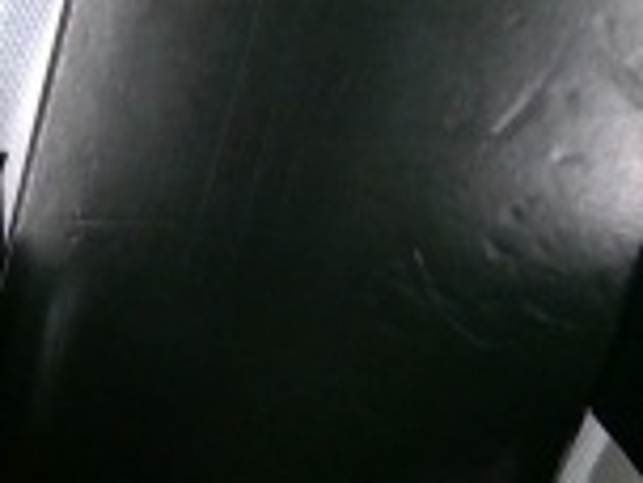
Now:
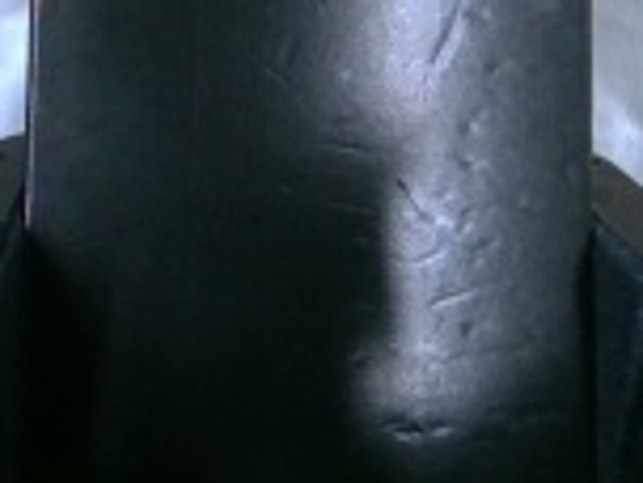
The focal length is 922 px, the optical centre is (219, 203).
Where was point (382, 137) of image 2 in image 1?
moved
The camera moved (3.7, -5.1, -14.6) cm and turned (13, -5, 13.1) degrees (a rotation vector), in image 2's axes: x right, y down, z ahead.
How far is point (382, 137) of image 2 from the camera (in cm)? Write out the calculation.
Same point in image 1: it moved, so can't triangulate
Estimated depth ~ 8.5 cm
